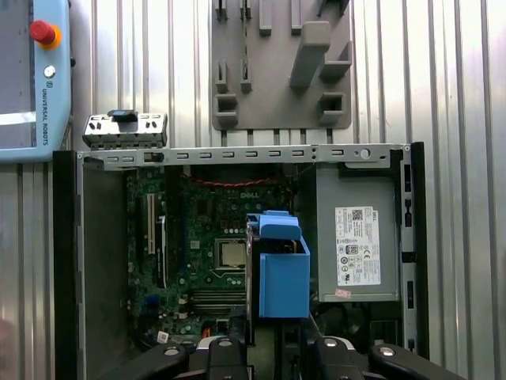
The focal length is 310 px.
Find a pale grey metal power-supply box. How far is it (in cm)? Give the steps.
Position in the image: (356, 238)
Endpoints: (349, 177), (351, 299)
Apparent span = √((351 - 349)² + (299 - 177)²) = 122 px
Physical span ≈ 12.1 cm
Depth = focal length · physical span / apparent span = 310 · 12.1 / 122 = 30.7 cm
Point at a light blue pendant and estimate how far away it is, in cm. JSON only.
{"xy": [32, 88], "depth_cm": 44.3}
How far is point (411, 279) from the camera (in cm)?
29.7
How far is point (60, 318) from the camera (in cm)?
29.8
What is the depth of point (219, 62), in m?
0.45
